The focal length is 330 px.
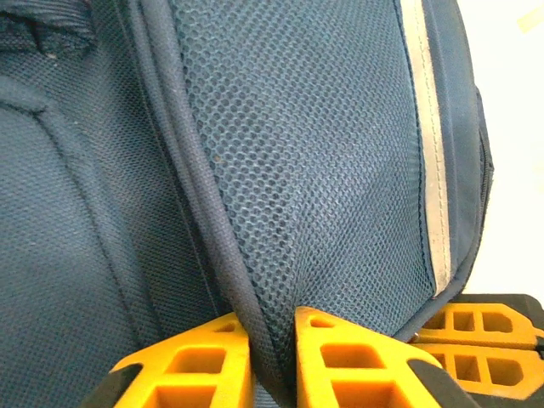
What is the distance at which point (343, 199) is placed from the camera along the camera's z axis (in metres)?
0.095

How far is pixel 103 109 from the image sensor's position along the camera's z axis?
0.095m

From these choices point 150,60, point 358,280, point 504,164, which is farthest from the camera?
point 504,164

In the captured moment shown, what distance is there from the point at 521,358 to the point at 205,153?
0.118m

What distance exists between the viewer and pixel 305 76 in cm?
8.9

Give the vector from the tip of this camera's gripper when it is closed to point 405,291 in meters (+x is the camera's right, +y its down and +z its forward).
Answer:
(0.045, -0.005, 0.020)

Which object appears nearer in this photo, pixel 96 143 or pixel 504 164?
pixel 96 143

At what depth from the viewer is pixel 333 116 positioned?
94 mm

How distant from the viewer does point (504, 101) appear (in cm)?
38.7

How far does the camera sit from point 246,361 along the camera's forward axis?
65 mm

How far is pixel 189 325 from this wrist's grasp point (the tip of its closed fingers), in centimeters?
2.7

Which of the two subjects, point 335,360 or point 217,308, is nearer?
point 335,360

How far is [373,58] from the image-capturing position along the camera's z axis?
0.106 metres

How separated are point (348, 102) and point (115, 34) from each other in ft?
0.230

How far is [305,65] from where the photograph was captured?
0.090 metres

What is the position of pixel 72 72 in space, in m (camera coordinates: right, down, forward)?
(-0.056, -0.037, 0.094)

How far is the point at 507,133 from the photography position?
365 mm

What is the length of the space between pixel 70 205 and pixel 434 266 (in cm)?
12.1

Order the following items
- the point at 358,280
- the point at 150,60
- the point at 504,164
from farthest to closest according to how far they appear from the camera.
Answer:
1. the point at 504,164
2. the point at 358,280
3. the point at 150,60

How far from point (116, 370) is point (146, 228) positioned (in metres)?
0.043

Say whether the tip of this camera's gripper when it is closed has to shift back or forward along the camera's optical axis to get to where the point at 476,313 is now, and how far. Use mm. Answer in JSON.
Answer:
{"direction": "forward", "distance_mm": 33}

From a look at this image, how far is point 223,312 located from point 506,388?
89mm

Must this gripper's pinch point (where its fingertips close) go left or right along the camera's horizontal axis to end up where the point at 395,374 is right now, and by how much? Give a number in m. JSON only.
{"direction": "right", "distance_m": 0.021}

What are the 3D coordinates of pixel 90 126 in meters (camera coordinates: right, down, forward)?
(-0.050, -0.022, 0.093)

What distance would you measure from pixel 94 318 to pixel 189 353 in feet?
0.103

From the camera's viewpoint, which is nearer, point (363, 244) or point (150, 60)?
point (150, 60)

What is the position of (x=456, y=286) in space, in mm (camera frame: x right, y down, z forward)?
(74, 33, 132)
